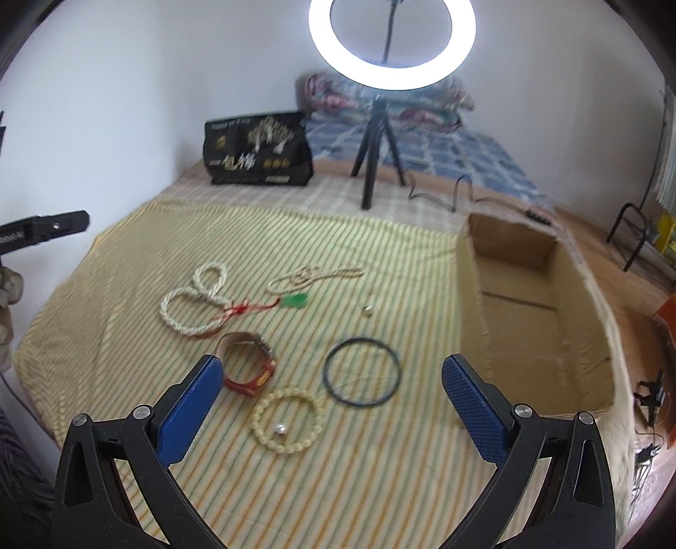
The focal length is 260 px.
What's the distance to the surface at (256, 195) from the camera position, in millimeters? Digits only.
465
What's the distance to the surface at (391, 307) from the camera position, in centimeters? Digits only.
27.5
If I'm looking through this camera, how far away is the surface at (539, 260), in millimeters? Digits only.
301
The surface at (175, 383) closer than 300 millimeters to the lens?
Yes
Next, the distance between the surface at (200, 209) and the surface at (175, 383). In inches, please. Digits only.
13.0
